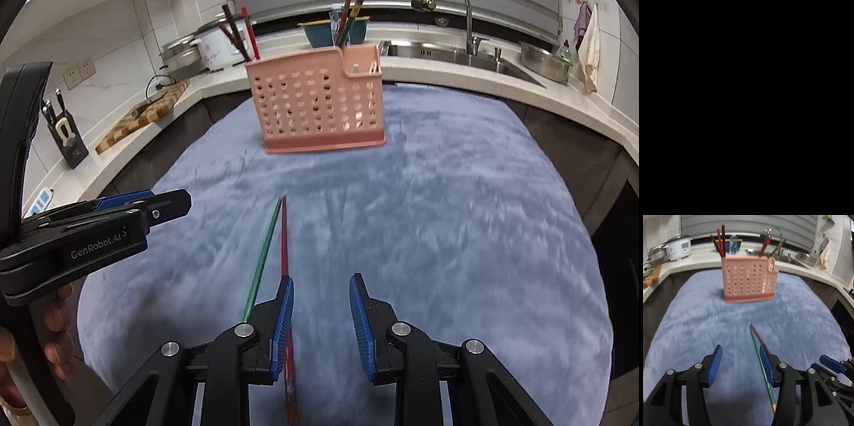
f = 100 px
(1) Which is the more faraway one, the surface at (686,348) or the blue-clothed desk near (708,320)?
(A) the surface at (686,348) (B) the blue-clothed desk near (708,320)
Solution: B
(2) Need the closer of the surface at (795,285) and the surface at (732,248) to the camera.
(A) the surface at (795,285) (B) the surface at (732,248)
Solution: A
(3) The surface at (765,379): more than 10 cm from the lens or not?
(A) No (B) Yes
Solution: B
